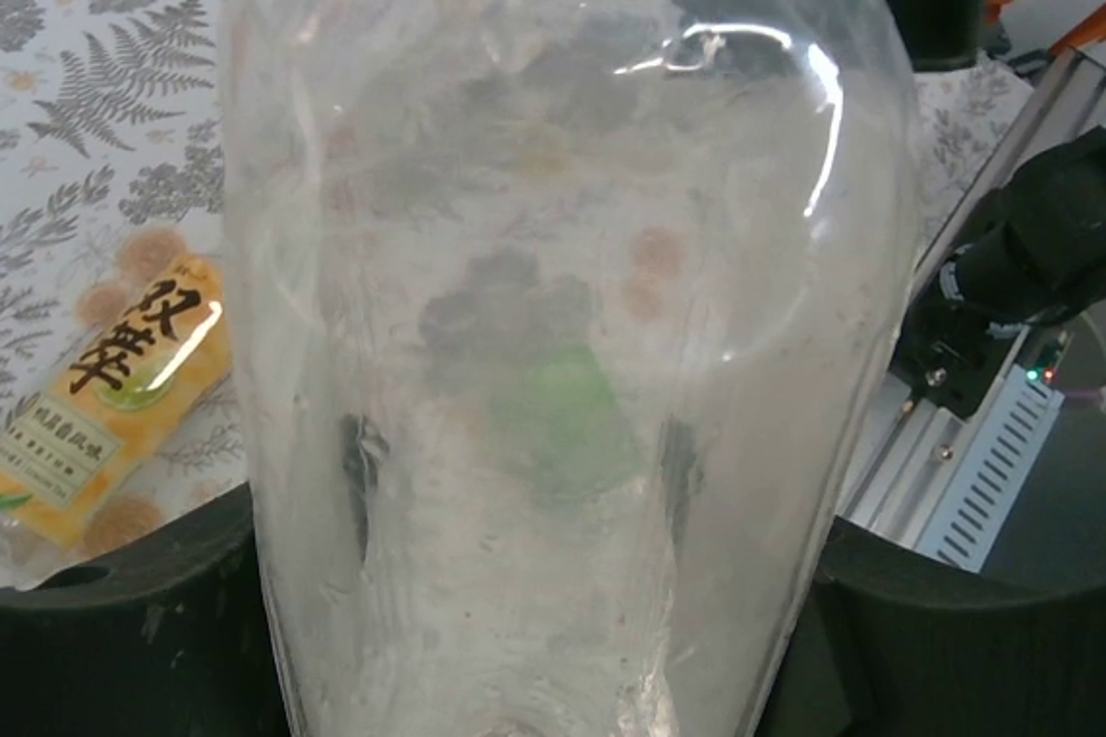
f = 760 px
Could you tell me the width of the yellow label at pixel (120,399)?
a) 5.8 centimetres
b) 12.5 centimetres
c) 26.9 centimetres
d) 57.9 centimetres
a) 5.8 centimetres

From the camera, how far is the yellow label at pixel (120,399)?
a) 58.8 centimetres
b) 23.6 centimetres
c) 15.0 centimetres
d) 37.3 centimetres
d) 37.3 centimetres

